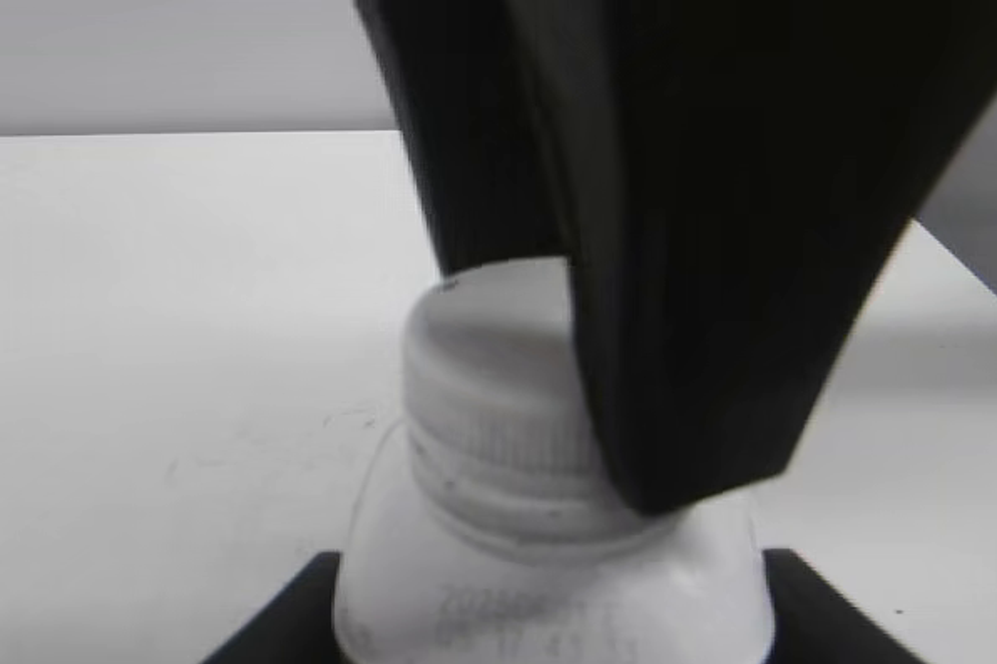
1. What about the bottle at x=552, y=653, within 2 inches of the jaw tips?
Yes.
